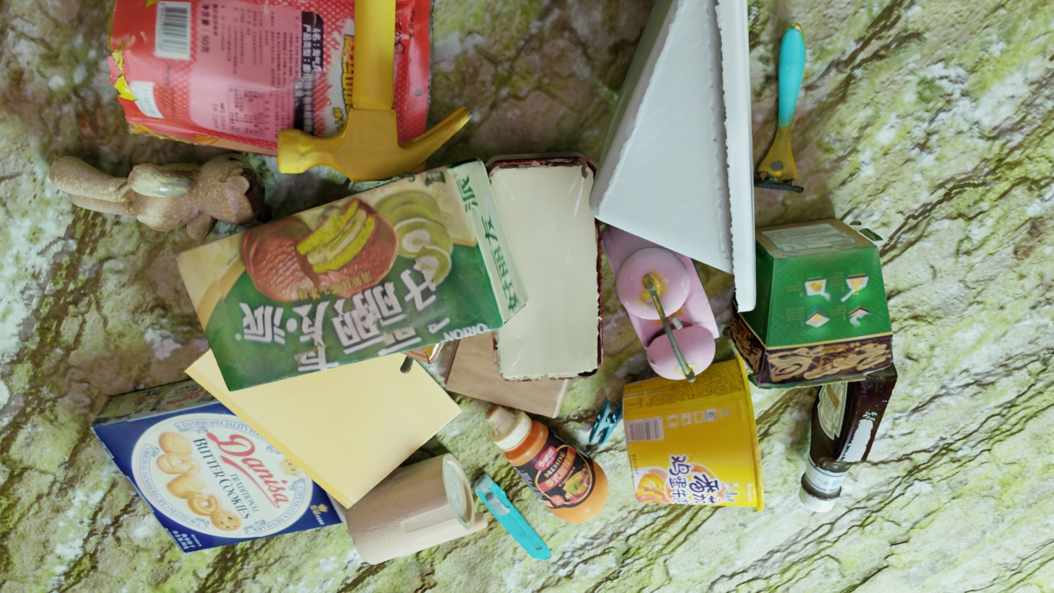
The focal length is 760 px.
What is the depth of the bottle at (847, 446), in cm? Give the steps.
Opposite edges: (871, 373), (818, 512)
Actual span ~ 14.0 cm
Span in the image = sqrt((871 - 818)**2 + (512 - 373)**2) = 149 px
Distance = focal length * actual span / span in the image = 760 * 14.0 / 149 = 71.4 cm
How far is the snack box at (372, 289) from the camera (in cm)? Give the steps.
Opposite edges: (203, 331), (506, 236)
Actual span ~ 23.1 cm
Span in the image = sqrt((506 - 203)**2 + (331 - 236)**2) = 318 px
Distance = focal length * actual span / span in the image = 760 * 23.1 / 318 = 55.2 cm
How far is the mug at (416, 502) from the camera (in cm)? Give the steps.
Opposite edges: (348, 531), (471, 488)
Actual span ~ 13.1 cm
Span in the image = sqrt((471 - 348)**2 + (531 - 488)**2) = 130 px
Distance = focal length * actual span / span in the image = 760 * 13.1 / 130 = 76.6 cm
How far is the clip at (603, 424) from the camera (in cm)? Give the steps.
Opposite edges: (609, 401), (589, 444)
Actual span ~ 4.7 cm
Span in the image = sqrt((609 - 589)**2 + (444 - 401)**2) = 47 px
Distance = focal length * actual span / span in the image = 760 * 4.7 / 47 = 76.0 cm
